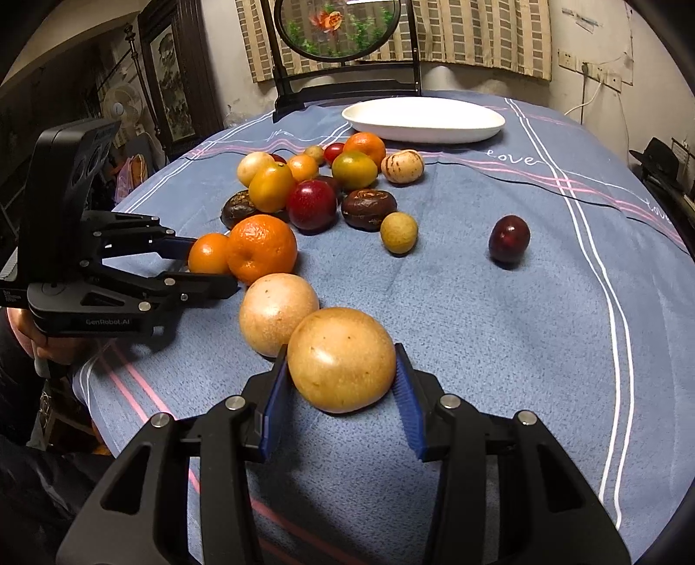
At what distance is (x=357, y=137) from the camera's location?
0.245m

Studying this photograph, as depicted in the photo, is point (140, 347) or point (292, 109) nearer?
point (140, 347)

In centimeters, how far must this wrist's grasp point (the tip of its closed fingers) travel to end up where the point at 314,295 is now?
3.6

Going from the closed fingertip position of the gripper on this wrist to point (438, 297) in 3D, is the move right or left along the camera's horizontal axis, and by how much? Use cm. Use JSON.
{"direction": "right", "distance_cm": 5.1}

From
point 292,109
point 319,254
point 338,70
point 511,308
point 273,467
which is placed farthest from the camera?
point 292,109

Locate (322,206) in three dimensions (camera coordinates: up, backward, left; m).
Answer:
(0.057, -0.190, 0.016)

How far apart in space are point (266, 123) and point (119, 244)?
0.541m

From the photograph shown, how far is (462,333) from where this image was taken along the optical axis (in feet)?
0.412

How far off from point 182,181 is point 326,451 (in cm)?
45.4

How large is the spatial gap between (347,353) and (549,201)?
0.237 metres

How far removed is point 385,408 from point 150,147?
2.313 meters

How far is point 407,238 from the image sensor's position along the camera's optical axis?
0.539 ft

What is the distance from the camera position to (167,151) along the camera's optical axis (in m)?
1.528

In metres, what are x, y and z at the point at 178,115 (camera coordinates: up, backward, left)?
(1.133, -1.274, 1.120)

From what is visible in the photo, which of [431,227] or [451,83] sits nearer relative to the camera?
[431,227]

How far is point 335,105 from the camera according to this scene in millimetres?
567

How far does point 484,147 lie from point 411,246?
0.238 m

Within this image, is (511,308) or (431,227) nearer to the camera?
(511,308)

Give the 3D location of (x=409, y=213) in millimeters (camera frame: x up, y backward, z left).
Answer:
(57, -205, -52)

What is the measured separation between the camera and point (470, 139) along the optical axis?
26.9 cm

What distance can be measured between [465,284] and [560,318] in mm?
64

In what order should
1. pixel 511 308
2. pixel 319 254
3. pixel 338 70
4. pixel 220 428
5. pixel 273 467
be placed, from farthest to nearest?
pixel 338 70 > pixel 319 254 > pixel 511 308 > pixel 273 467 > pixel 220 428

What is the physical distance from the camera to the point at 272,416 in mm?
74

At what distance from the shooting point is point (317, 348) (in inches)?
3.82

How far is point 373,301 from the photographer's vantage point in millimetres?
149

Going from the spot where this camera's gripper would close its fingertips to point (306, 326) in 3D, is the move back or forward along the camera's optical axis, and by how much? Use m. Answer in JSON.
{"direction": "back", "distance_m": 0.023}

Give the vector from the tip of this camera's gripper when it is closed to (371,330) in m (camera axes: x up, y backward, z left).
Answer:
(0.018, 0.025, -0.010)
